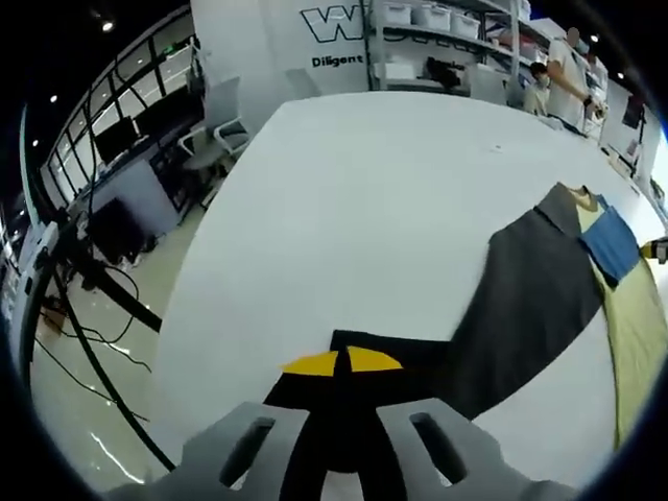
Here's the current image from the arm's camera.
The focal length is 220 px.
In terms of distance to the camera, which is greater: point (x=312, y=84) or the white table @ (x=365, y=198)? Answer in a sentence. Checking point (x=312, y=84) against the white table @ (x=365, y=198), the farther from the camera turns out to be point (x=312, y=84).
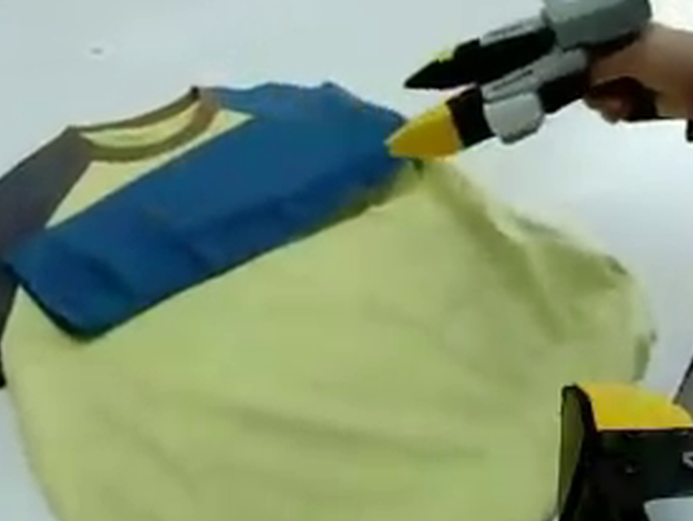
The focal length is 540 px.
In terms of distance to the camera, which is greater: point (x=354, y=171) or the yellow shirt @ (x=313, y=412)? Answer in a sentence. Checking point (x=354, y=171) against the yellow shirt @ (x=313, y=412), the farther from the camera turns out to be point (x=354, y=171).
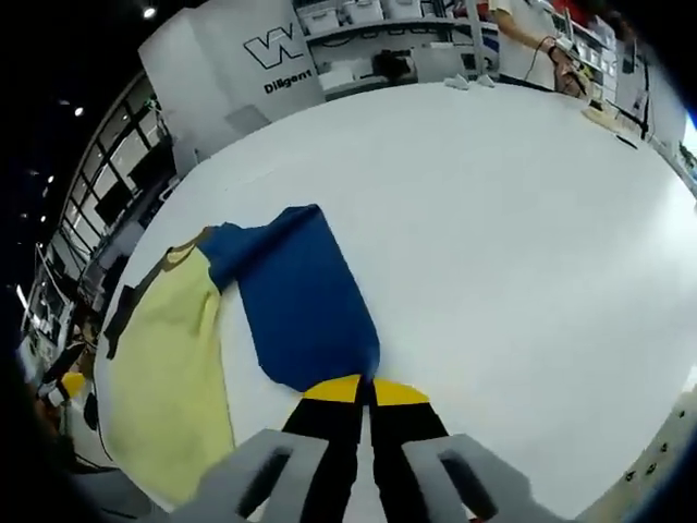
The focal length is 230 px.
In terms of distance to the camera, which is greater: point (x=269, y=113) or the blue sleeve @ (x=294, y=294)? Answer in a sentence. Checking point (x=269, y=113) against the blue sleeve @ (x=294, y=294), the farther from the camera turns out to be point (x=269, y=113).
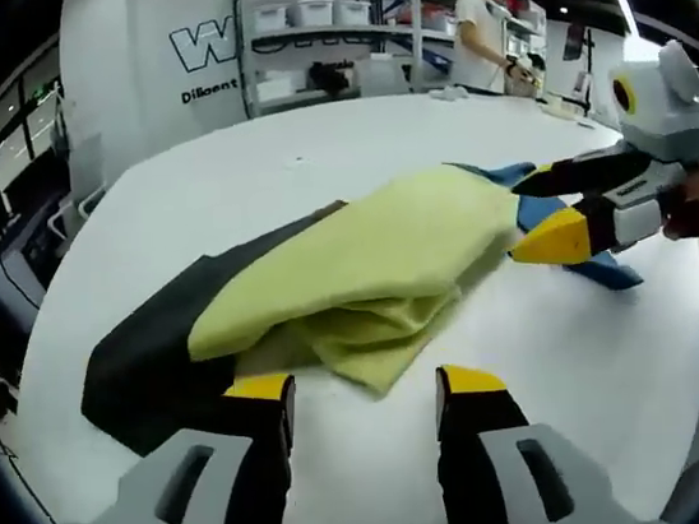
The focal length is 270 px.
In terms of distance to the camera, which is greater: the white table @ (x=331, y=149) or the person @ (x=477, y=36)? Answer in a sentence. Checking the white table @ (x=331, y=149) against the person @ (x=477, y=36), the farther from the camera turns out to be the person.
